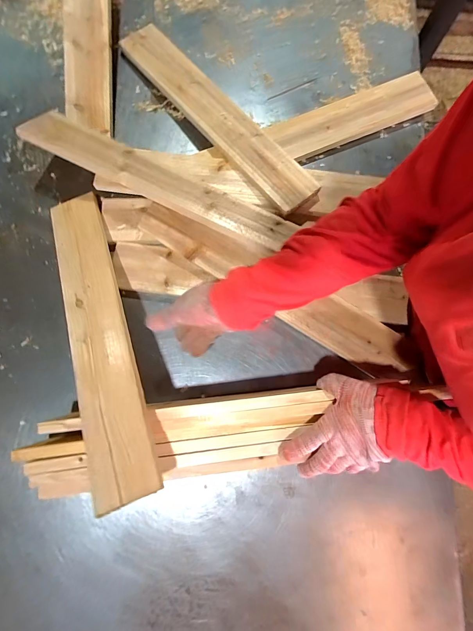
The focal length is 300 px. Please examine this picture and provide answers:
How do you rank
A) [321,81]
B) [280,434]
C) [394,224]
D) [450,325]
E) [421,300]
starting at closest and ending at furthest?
1. [450,325]
2. [421,300]
3. [394,224]
4. [280,434]
5. [321,81]

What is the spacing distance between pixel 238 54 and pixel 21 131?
1.421 feet

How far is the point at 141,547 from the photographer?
433mm

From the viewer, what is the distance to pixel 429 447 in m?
0.316

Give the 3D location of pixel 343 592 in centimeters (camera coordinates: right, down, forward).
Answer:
(15.5, 39.9, 43.3)

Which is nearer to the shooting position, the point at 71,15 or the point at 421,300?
the point at 421,300

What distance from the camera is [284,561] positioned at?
437mm

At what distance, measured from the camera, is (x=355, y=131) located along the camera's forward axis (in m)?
0.552

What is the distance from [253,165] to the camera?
19.71 inches

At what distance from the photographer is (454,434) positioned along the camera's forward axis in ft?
1.013

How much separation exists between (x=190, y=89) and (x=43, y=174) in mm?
310

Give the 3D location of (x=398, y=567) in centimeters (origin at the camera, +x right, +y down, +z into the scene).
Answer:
(24.1, 37.3, 44.6)

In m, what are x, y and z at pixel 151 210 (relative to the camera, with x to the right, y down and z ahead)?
(-0.137, -0.170, 0.487)

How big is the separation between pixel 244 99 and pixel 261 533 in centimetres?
75.2

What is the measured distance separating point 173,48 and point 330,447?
0.746 meters

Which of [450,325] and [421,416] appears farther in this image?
[421,416]

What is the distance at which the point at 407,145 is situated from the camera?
564mm

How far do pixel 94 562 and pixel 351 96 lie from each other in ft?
2.892

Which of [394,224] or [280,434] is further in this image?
[280,434]

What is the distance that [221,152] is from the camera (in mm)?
524

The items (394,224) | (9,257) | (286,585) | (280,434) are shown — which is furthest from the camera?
(9,257)

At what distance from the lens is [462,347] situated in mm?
225

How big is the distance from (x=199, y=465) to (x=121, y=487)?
0.096 meters
